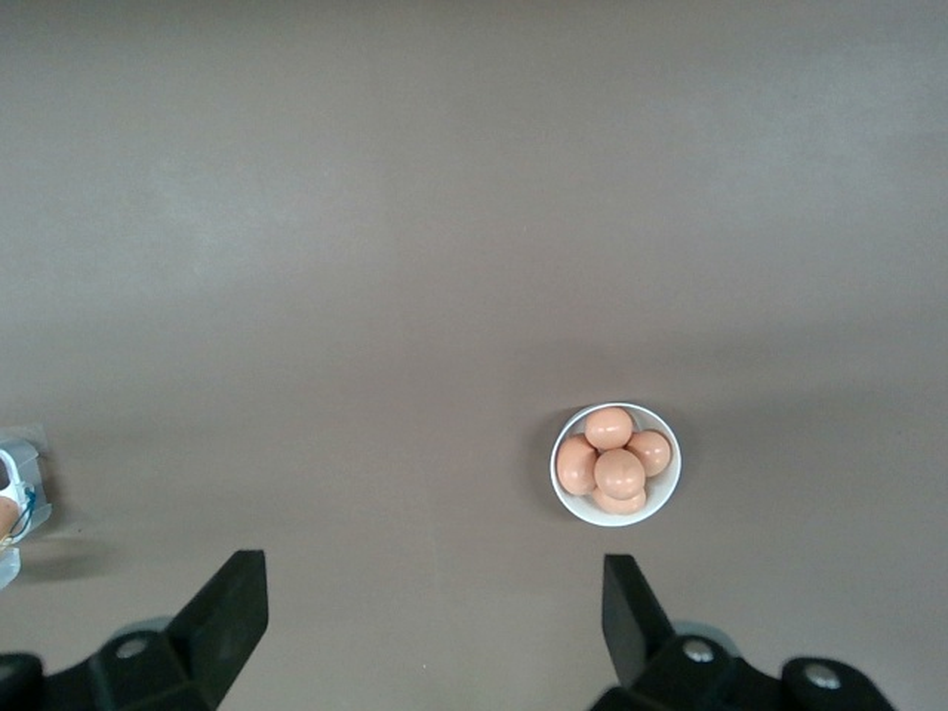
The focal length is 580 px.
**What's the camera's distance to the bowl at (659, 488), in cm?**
53.1 centimeters.

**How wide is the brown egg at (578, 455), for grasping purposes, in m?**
0.033 meters.

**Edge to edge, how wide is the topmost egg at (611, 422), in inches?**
1.7 inches.

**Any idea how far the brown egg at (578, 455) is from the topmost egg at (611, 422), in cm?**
4.3 centimeters.

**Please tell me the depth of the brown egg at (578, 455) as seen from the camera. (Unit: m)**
0.524 meters.

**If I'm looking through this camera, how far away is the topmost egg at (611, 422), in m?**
0.512 meters.

